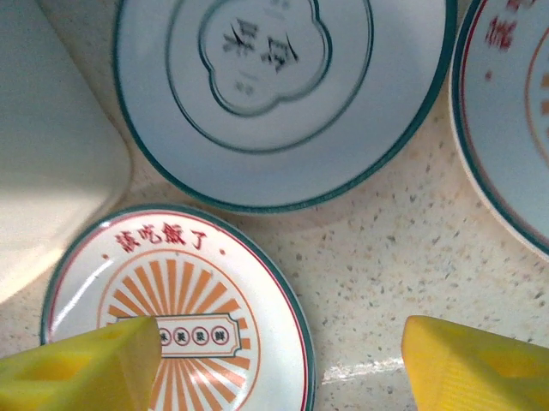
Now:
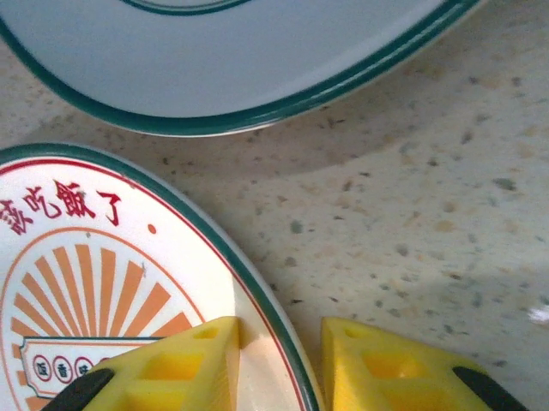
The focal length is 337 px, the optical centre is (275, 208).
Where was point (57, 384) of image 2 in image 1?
hidden
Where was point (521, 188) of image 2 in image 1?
[397, 240]
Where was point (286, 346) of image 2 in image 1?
[296, 313]
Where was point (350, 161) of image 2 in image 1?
[325, 226]
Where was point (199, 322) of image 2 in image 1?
[244, 304]
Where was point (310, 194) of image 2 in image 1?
[306, 241]
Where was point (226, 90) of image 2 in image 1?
[270, 193]
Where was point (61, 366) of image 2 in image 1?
hidden
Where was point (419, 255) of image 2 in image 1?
[356, 270]
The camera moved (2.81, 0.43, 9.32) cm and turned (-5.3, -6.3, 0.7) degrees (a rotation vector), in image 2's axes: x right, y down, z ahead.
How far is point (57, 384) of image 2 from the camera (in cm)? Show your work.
Same point in image 1: hidden, so can't triangulate
Depth by eye ≈ 12.9 cm
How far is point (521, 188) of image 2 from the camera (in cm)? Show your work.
Same point in image 1: (397, 240)
Lens distortion: small
Corrected for the turn = (397, 240) rotated by (5.3, 6.3, -0.7) degrees = (440, 208)
Shift in x = 440 - 521 = -81 px
Pixels from centre = 440 - 275 = 165 px
Depth = (focal length × move right - pixels from centre × move ahead) / shift = (337 × 2.81 - 165 × 9.32) / (-81) = (946.97 - 1537.8) / (-81) = -590.83 / (-81) = 7.3 cm
